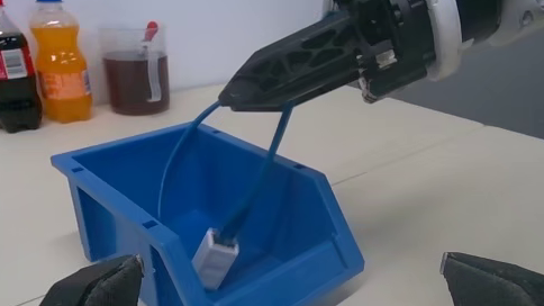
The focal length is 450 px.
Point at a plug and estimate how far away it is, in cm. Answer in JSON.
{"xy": [212, 260], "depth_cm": 29.7}
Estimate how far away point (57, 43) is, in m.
0.61
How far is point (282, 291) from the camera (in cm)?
26.2
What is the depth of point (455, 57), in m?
0.23
